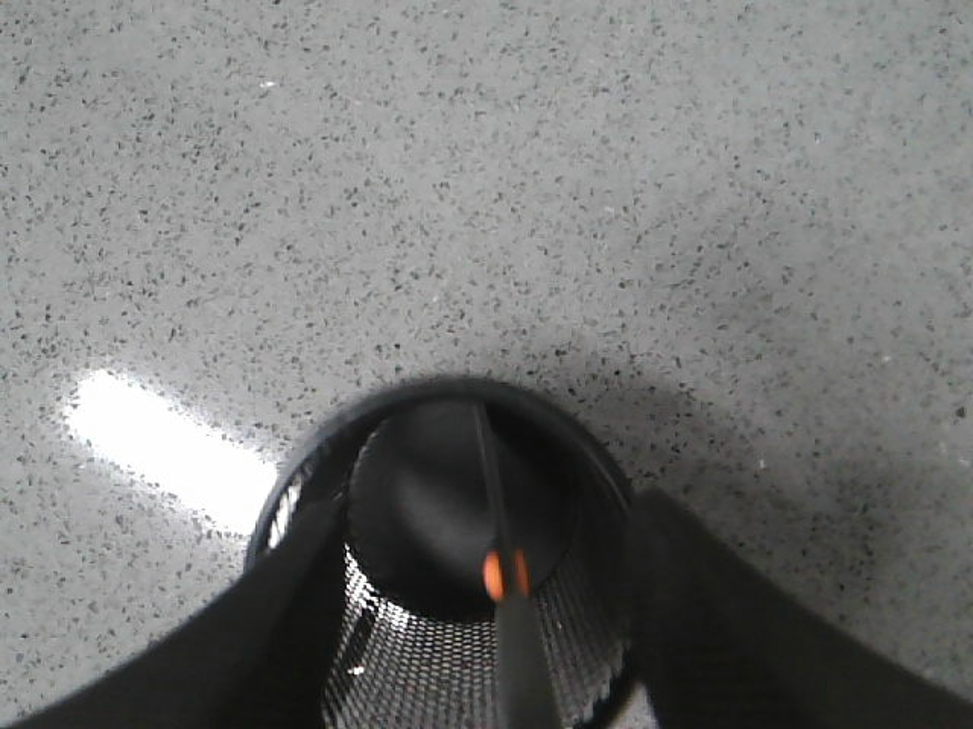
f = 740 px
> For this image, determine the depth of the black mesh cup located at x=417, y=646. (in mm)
Roughly 254mm.
